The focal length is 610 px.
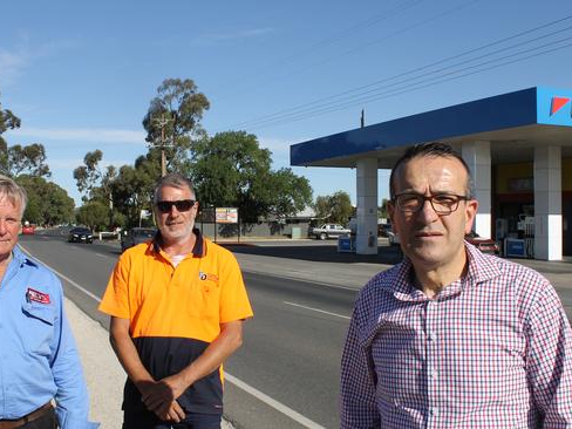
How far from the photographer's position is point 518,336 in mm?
1875

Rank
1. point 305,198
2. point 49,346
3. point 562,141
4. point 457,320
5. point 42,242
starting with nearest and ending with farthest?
point 457,320, point 49,346, point 562,141, point 42,242, point 305,198

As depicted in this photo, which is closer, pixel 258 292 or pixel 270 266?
pixel 258 292

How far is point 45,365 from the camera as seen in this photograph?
284 cm

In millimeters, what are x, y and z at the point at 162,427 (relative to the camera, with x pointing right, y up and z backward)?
(-640, -1100, -3139)

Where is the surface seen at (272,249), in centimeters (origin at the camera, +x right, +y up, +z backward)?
(-91, -230, -4068)

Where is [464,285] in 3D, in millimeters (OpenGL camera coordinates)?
(561, -223, -1947)

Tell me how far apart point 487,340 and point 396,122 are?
80.4ft

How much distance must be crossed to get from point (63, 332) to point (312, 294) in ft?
41.9

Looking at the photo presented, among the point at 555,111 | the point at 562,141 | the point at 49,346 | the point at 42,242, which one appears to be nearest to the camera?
the point at 49,346

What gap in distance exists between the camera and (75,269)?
2219 cm

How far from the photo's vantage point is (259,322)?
1089 cm

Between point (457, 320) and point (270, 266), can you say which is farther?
point (270, 266)

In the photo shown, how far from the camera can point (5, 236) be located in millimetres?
2824

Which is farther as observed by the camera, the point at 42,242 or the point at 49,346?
the point at 42,242

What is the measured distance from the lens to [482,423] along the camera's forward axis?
6.12 feet

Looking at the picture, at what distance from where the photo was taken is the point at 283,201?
6785 centimetres

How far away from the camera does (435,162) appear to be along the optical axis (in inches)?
79.0

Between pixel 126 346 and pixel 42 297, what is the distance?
55cm

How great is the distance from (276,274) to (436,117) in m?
8.73

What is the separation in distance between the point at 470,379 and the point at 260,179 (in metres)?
64.3

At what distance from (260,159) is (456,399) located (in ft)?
214

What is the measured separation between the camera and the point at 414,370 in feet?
6.44
